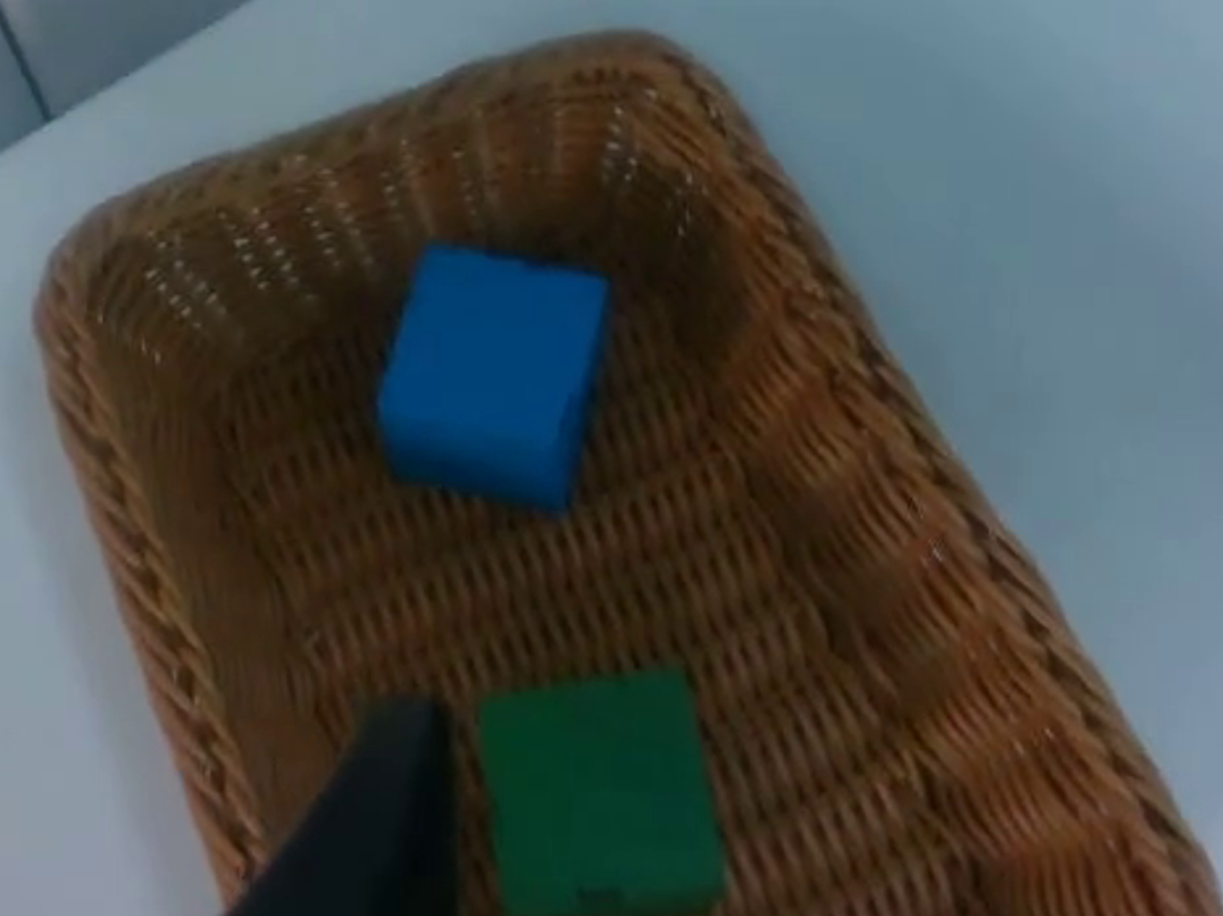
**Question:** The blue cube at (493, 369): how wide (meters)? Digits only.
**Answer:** 0.052

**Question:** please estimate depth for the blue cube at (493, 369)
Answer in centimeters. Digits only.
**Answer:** 40.6

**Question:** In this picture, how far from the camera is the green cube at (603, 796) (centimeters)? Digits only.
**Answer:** 35.8

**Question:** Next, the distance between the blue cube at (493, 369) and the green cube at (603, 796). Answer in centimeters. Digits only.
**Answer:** 10.8

